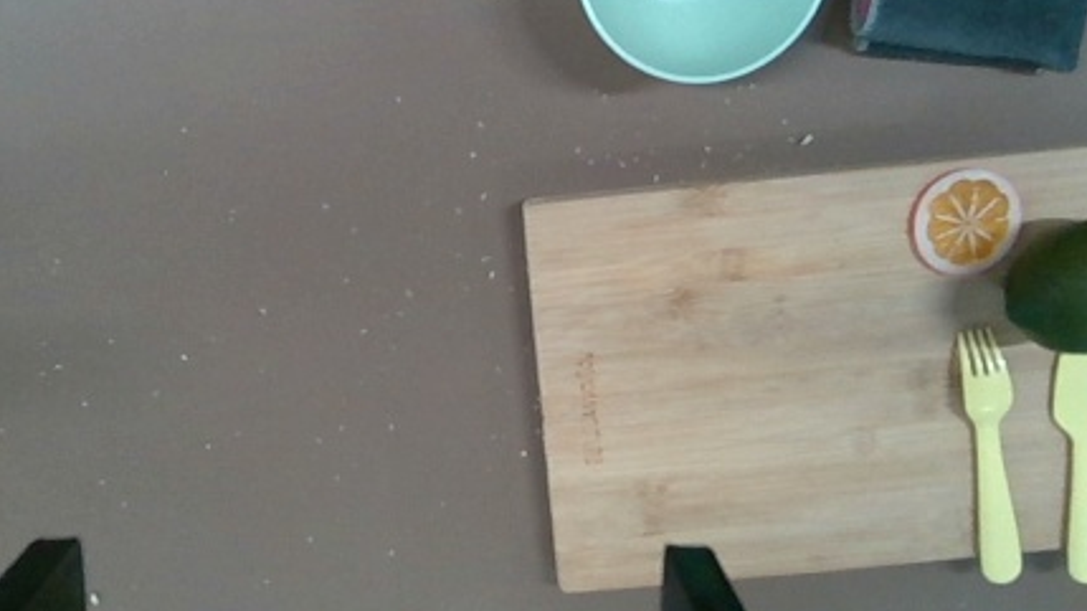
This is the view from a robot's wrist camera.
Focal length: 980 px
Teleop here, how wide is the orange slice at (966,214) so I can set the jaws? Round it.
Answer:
From the image, the width of the orange slice at (966,214) is estimated at 6 centimeters.
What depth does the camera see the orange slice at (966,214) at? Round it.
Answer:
The depth of the orange slice at (966,214) is 51 centimeters.
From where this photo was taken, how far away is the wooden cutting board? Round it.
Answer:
From the lens, the wooden cutting board is about 54 centimeters away.
